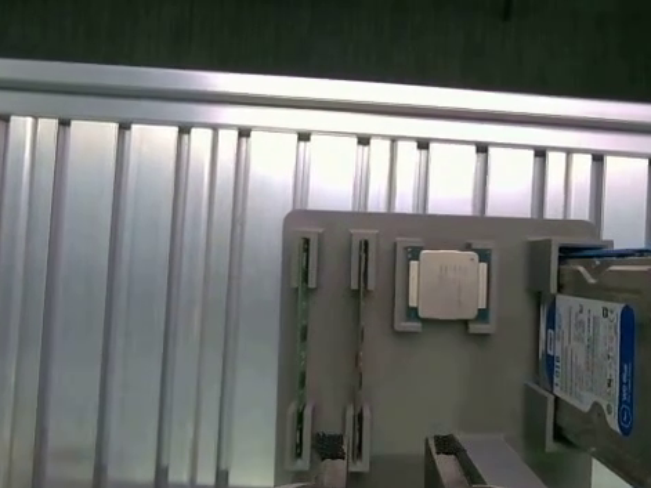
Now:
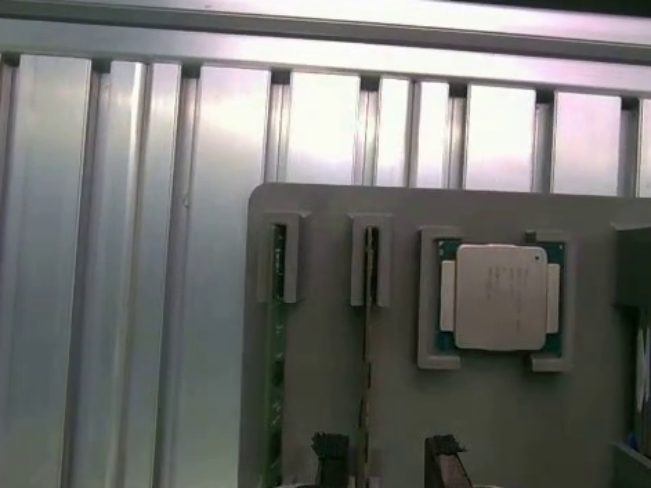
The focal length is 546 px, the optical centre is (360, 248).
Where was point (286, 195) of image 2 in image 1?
[308, 218]
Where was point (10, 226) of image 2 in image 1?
[125, 238]
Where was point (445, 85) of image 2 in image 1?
[414, 142]
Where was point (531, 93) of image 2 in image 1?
[472, 147]
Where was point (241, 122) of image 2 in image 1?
[277, 168]
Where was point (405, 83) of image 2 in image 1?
[387, 142]
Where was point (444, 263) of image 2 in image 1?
[411, 262]
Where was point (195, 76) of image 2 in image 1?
[246, 136]
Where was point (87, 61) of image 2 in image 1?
[176, 128]
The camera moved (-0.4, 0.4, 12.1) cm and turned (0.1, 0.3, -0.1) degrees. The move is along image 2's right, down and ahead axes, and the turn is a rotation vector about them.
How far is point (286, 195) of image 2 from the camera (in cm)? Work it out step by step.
Match in image 1: (308, 218)
Lens distortion: small
Without the rotation = (308, 218) rotated by (-0.1, -0.3, 0.1) degrees = (305, 219)
Shift in y = 219 − 195 = 24 px
Pixels from centre = 219 − 248 = -29 px
Depth = (focal length × move down − pixels from centre × move ahead) ÷ shift = (546 × 0.4 − (-29) × 12.1) ÷ 24 = (218.4 − (-350.9)) ÷ 24 = 569.3 ÷ 24 = 23.7 cm
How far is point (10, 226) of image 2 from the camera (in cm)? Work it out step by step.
Match in image 1: (125, 238)
Lens distortion: small
Without the rotation = (125, 238) rotated by (-0.1, -0.3, 0.1) degrees = (122, 239)
Shift in x = 122 − 10 = 112 px
Pixels from centre = 122 − 360 = -238 px
Depth = (focal length × move right − pixels from centre × move ahead) ÷ shift = (546 × (-0.4) − (-238) × 12.1) ÷ 112 = (-218.4 − (-2879.8)) ÷ 112 = 2661.4 ÷ 112 = 23.8 cm
